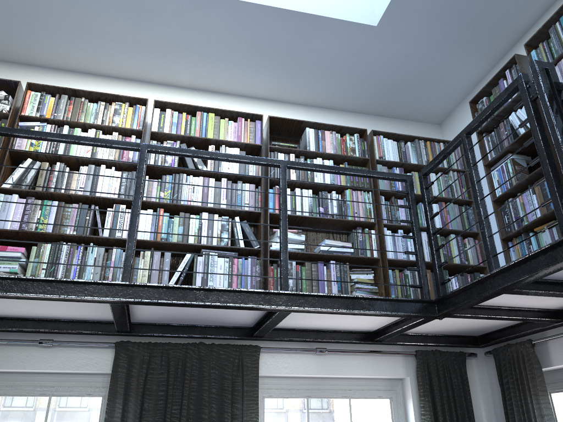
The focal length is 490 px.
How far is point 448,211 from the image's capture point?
3991mm

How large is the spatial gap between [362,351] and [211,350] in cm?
107

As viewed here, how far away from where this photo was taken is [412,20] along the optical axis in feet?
11.7

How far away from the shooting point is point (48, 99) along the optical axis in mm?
3550

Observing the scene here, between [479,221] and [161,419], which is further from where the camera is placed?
[161,419]

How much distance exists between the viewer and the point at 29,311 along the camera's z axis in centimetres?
290

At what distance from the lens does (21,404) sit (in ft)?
9.92

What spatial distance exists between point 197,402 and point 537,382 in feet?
7.10

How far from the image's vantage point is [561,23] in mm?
2993

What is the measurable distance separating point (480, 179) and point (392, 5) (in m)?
1.54

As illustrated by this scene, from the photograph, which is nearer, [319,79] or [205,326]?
[205,326]

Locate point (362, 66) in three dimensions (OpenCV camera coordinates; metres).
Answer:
(0.66, -1.03, 3.99)

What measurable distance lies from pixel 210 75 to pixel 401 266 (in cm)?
219

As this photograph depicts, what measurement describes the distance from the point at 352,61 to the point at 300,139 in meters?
0.77

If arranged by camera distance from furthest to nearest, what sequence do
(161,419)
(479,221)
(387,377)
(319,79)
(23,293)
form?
(319,79) > (387,377) > (161,419) > (479,221) > (23,293)

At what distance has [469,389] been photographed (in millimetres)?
3526

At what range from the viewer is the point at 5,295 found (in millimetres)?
2280

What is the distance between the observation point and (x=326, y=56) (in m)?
3.89

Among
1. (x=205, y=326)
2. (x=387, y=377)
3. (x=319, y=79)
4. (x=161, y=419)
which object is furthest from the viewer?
(x=319, y=79)

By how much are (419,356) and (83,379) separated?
2314 mm

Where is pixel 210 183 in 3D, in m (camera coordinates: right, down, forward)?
(-0.52, -0.06, 3.57)

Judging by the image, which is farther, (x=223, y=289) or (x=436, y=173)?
(x=436, y=173)

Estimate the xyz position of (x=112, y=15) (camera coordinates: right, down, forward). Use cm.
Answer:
(-121, -126, 348)
